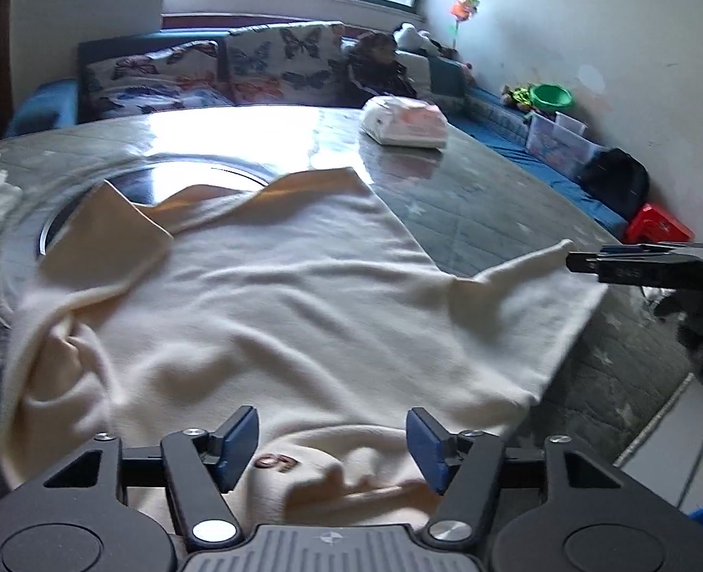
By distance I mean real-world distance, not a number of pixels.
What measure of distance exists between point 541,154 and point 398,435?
226.8 cm

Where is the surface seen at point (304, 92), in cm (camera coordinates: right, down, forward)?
(-22.4, -96.6, 183.9)

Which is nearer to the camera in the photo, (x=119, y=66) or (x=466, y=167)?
(x=466, y=167)

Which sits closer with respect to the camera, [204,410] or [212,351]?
[204,410]

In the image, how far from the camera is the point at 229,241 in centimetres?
31.3

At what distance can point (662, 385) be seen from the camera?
0.938 ft

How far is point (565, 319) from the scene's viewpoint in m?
0.316

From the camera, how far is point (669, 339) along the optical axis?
352 mm

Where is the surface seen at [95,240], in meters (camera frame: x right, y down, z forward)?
(-0.185, -0.037, 0.250)

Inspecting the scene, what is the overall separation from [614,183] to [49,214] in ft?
7.388

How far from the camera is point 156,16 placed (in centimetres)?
148.4

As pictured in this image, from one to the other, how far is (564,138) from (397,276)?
2093mm

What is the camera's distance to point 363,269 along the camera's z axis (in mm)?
307

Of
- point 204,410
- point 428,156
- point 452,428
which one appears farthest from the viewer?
point 428,156

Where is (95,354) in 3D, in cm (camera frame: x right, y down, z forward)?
(-13.6, 3.4, 18.3)

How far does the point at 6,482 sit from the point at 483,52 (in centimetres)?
312.8

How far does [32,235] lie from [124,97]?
1.450 meters

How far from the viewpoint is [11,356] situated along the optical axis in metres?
0.154

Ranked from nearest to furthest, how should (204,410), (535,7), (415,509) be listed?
(415,509) < (204,410) < (535,7)

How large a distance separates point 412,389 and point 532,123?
228.1cm

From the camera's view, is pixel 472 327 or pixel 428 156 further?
pixel 428 156

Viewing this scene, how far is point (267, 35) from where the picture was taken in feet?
5.417

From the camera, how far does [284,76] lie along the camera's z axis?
1770mm
